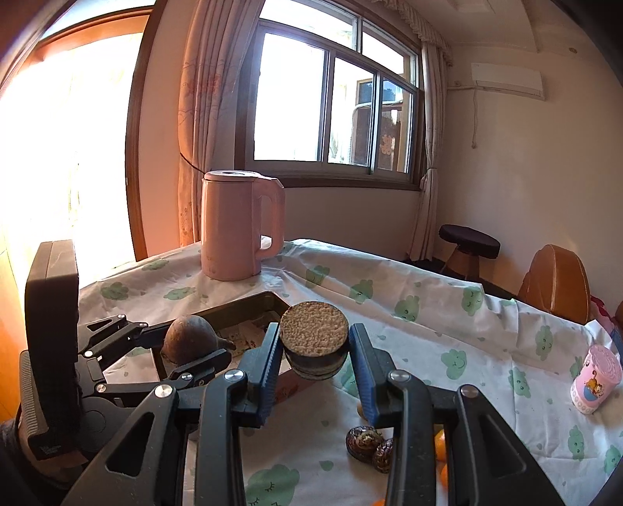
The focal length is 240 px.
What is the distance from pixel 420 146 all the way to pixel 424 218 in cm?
71.9

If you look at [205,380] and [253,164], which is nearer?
[205,380]

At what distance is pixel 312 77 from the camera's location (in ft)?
3.866

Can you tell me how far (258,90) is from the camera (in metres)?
0.983

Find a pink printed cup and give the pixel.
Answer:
(595, 380)

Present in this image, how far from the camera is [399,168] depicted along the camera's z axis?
2.017 metres

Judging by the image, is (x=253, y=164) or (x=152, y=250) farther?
(x=253, y=164)

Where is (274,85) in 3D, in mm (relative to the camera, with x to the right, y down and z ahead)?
(-229, -1059, 1074)

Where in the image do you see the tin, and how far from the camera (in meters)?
(249, 307), 0.348 meters

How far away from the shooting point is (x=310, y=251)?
511mm

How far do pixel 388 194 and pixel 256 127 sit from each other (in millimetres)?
1199

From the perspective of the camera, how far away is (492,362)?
278mm

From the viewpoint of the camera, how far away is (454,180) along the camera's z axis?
2.036 metres

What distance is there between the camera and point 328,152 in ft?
4.700

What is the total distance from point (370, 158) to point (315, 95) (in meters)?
0.685

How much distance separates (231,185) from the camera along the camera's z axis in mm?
402

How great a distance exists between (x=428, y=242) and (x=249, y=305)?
2.289 m

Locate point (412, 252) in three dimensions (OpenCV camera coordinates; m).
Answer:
(1.003, -0.160, 2.284)

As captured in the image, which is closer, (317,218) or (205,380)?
(205,380)
